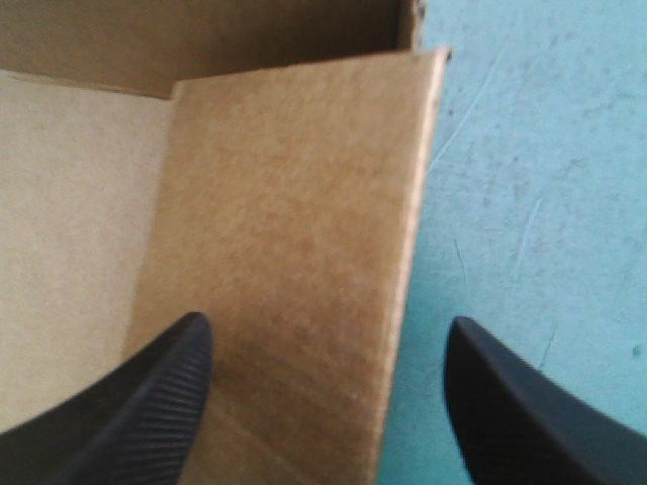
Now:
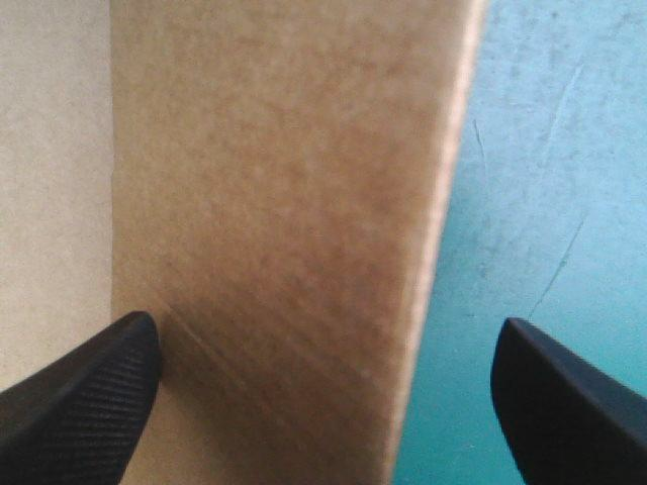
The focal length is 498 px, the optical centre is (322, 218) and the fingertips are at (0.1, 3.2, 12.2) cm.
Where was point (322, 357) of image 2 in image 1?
[321, 390]
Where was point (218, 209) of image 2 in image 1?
[240, 282]
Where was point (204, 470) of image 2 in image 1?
out of view
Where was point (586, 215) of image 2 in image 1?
[556, 327]
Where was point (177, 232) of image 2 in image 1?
[198, 308]
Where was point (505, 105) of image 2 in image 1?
[480, 229]
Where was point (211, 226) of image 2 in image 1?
[232, 297]
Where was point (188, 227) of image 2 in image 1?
[210, 301]
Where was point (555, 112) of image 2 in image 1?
[522, 236]
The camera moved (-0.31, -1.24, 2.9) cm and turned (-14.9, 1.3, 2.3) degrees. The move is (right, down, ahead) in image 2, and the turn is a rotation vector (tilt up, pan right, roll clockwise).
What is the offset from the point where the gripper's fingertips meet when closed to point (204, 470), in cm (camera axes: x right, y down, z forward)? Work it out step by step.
Same point in image 1: out of view, so can't triangulate
Depth by eye ≈ 11.9 cm
Right of the camera = (x - centre x) × depth / focal length = (204 - 322) × 11.9 / 498 = -2.8 cm
Down from the camera = (y - centre y) × depth / focal length = (470 - 218) × 11.9 / 498 = 6.0 cm
From the fingertips = (right, down, depth) - fingertips = (-2.8, 6.0, 11.9) - (0.1, 3.2, 12.2) = (-2.9, 2.8, -0.3) cm
Between the fingers? no
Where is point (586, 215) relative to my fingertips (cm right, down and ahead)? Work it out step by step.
Same point in image 1: (556, 327)
Lens distortion: small
Corrected for the turn = (556, 327) rotated by (14.9, -1.3, -2.3) degrees = (539, 186)
Disparity in x = 539 - 586 = -47 px
Pixels from centre = 539 - 322 = 217 px
Depth = (focal length × move right - pixels from centre × move ahead) / disparity = (498 × (-0.31) - 217 × 2.9) / (-47) = (-154.38 - 629.3) / (-47) = -783.68 / (-47) = 16.7 cm
Right of the camera = (x - centre x) × depth / focal length = (586 - 322) × 16.7 / 498 = 8.9 cm
Down from the camera = (y - centre y) × depth / focal length = (215 - 218) × 16.7 / 498 = -0.1 cm
From the fingertips = (right, down, depth) - fingertips = (8.9, -0.1, 16.7) - (0.1, 3.2, 12.2) = (8.8, -3.3, 4.5) cm
Between the fingers? no
